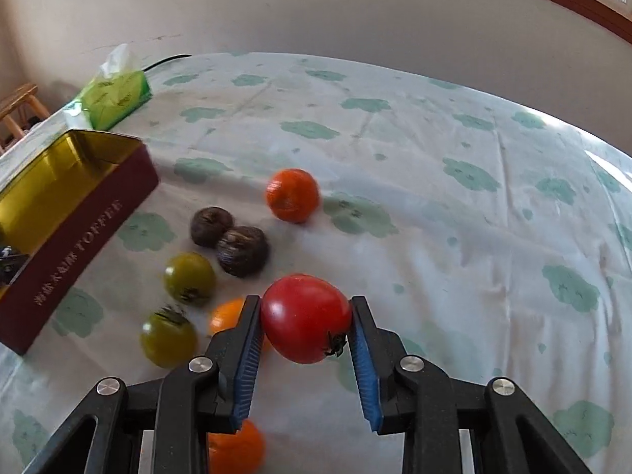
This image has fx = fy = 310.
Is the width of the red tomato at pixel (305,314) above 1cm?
Yes
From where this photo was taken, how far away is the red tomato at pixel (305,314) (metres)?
About 0.10m.
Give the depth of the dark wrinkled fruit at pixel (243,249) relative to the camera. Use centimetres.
I'd estimate 21cm.
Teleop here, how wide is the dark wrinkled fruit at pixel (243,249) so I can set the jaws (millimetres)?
37mm, roughly.
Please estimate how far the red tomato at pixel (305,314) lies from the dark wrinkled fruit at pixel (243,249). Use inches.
About 5in, straight-line.
